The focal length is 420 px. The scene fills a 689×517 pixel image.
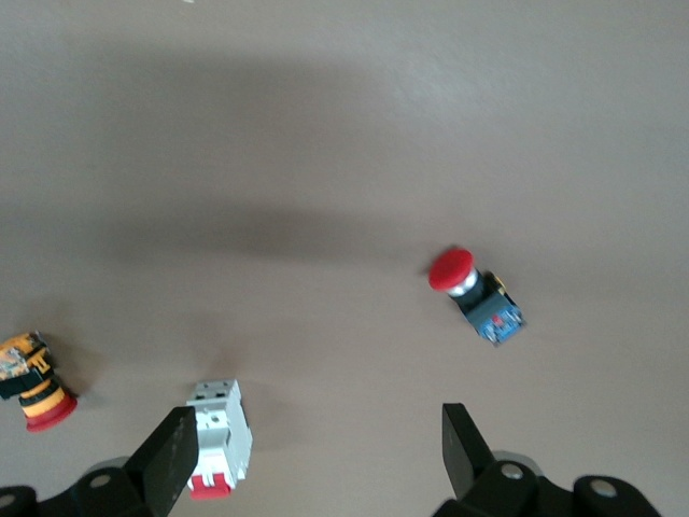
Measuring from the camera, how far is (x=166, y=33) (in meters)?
0.263

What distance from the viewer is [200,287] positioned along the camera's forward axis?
33.4cm

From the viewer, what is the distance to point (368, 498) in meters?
0.432

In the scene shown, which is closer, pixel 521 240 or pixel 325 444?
pixel 521 240

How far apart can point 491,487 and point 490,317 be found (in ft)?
0.759

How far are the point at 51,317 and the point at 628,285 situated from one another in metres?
0.477

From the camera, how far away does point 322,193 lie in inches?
12.03

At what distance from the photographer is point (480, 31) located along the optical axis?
0.266 meters

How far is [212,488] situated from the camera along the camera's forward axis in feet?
1.072

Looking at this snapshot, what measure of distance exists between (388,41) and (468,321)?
0.733 ft

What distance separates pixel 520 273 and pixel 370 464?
0.784 feet

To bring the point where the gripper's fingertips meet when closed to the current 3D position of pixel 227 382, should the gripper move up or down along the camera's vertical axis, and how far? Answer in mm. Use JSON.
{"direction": "down", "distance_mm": 48}

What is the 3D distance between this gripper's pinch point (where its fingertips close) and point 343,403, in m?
0.230

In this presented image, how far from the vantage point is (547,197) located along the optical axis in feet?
1.016

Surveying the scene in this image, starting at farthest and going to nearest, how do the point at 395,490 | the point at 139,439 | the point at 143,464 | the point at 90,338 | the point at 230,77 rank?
the point at 395,490
the point at 139,439
the point at 90,338
the point at 230,77
the point at 143,464

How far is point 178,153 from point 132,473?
23.2 centimetres

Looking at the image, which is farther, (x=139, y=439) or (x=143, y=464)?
(x=139, y=439)

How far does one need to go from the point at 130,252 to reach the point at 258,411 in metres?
0.182

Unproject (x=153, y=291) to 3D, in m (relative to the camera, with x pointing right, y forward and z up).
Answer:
(-0.156, 0.334, -0.025)

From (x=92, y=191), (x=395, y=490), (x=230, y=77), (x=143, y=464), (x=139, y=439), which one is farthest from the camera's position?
(x=395, y=490)

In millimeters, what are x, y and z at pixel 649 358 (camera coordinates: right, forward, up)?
(271, 369, -88)

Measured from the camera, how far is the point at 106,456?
0.403 metres

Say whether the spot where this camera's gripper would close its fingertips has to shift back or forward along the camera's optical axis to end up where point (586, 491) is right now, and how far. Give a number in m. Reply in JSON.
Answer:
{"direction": "back", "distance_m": 0.069}

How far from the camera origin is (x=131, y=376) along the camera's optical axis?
366mm

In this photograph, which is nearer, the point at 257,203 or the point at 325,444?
the point at 257,203

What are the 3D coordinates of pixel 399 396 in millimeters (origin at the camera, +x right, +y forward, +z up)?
(48, 380, -125)

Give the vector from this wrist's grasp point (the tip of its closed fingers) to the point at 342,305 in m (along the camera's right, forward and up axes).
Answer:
(0.008, 0.179, 0.023)
